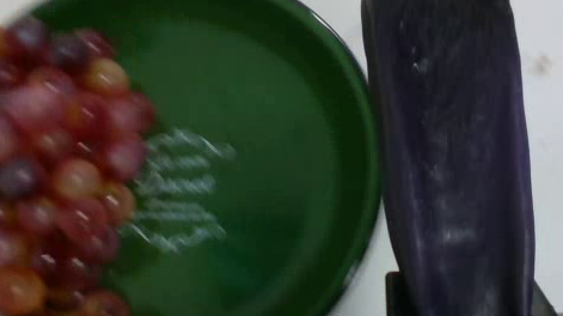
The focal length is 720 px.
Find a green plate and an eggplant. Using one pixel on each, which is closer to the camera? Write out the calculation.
Green plate: at (244, 243), depth ~ 35.5 cm
Eggplant: at (439, 19), depth ~ 17.1 cm
Comparison: 17.1 < 35.5
Closer to the camera: eggplant
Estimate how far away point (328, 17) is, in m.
0.385
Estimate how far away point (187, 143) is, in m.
0.369
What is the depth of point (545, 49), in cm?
37.6
